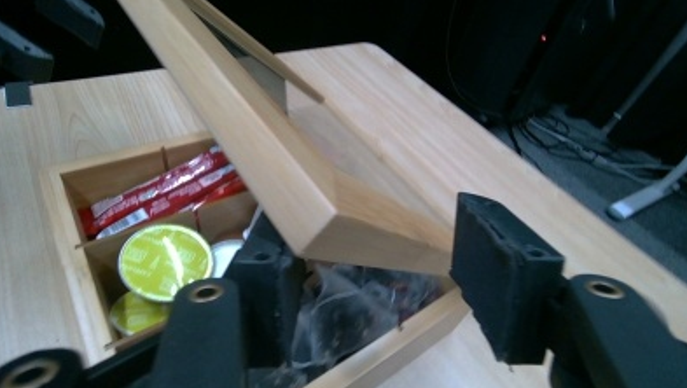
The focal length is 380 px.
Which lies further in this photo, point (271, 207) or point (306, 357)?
point (306, 357)

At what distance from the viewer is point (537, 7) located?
135.6cm

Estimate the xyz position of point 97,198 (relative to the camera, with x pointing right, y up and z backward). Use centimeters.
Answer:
(-18.6, -0.3, -28.6)

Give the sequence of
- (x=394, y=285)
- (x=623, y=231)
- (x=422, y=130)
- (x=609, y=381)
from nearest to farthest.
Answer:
(x=609, y=381), (x=394, y=285), (x=422, y=130), (x=623, y=231)

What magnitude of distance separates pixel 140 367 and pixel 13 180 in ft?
1.25

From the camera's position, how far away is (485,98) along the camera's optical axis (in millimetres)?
1645

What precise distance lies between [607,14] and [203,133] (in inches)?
59.79

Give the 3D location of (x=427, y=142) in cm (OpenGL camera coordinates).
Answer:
(10.9, 6.7, -49.0)

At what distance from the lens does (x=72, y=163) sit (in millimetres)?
267

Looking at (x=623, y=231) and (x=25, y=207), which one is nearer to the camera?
(x=25, y=207)

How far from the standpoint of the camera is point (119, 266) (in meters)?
0.22

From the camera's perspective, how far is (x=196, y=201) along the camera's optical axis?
0.28 meters

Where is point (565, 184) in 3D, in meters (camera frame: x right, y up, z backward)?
(0.929, 0.040, -1.572)

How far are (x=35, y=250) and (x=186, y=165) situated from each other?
0.13 m

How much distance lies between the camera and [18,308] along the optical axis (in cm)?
26.3

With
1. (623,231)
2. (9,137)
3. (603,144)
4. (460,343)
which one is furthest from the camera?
(603,144)

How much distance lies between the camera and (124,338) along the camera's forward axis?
0.642 ft

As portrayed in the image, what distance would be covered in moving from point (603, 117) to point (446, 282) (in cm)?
215.3

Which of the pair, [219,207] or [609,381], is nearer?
[609,381]

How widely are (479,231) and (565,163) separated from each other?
6.139 ft

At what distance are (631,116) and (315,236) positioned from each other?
2220mm

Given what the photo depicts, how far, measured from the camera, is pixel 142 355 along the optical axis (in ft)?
0.20

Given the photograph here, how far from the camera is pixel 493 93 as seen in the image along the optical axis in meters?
1.62
